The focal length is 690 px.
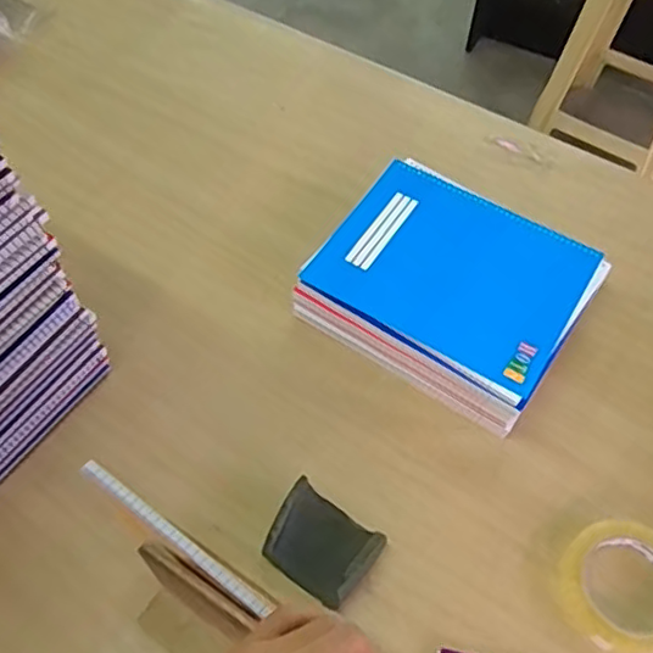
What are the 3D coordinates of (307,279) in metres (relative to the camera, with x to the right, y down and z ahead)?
(-0.019, -0.048, 0.710)

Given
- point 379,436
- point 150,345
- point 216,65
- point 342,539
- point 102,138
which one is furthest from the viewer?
point 216,65

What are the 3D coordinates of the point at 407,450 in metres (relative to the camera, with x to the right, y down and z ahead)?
(0.077, 0.118, 0.658)

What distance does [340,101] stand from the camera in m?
0.970

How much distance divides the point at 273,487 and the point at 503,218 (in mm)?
381

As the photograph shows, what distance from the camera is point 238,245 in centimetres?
80.6

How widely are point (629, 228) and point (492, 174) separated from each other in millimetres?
180

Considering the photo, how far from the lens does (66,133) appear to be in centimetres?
88.9

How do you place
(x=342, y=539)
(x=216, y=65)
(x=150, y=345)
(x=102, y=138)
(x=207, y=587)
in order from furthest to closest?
(x=216, y=65), (x=102, y=138), (x=150, y=345), (x=342, y=539), (x=207, y=587)

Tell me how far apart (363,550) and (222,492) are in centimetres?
14.3

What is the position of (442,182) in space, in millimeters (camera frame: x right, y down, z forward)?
(132, -164, 781)

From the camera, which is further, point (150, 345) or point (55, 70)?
point (55, 70)

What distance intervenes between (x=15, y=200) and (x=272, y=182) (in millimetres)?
399

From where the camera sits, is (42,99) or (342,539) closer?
(342,539)

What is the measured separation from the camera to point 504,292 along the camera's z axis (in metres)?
0.701

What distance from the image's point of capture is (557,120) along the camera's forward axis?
226.6 cm

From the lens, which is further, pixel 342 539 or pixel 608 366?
pixel 608 366

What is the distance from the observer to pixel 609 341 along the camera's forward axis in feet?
2.411

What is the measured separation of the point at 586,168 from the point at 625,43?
6.478 feet

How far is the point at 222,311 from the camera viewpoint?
2.498 ft

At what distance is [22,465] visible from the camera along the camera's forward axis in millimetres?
654

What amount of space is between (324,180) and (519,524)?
1.543 ft

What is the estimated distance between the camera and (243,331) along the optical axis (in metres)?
0.744
